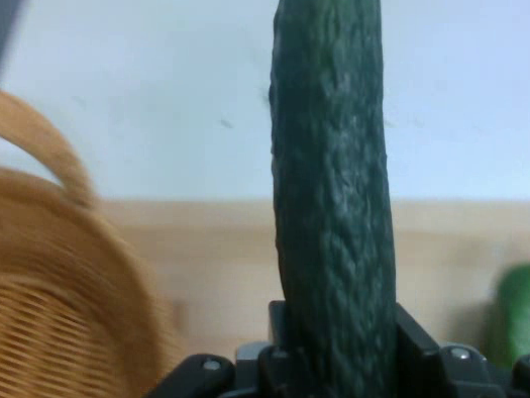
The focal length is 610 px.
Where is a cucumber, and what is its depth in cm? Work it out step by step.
Position in the image: (334, 242)
Edge pixels: (275, 209), (389, 203)
Span in the image = √((389 - 275)² + (209 - 203)²) = 114 px
True span ≈ 2.8 cm
Depth = focal length × true span / span in the image = 610 × 2.8 / 114 = 15.0 cm
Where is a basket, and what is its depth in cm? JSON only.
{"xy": [45, 333], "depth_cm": 36.3}
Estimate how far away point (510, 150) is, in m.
0.394
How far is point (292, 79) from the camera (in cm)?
14.2
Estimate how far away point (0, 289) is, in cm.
37.4
